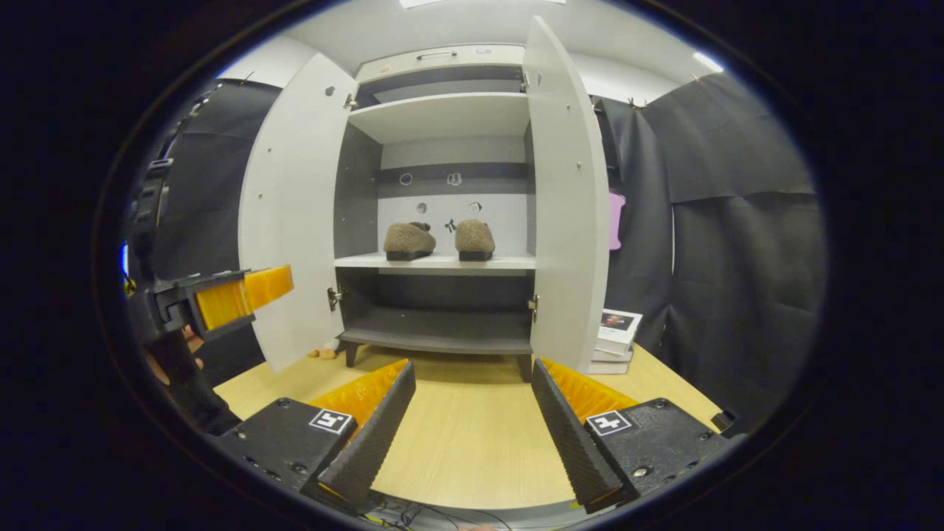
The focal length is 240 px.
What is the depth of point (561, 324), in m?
0.300
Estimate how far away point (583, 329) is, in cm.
23.0
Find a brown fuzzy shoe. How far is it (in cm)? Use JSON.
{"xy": [473, 233], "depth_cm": 42.3}
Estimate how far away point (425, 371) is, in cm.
55.3
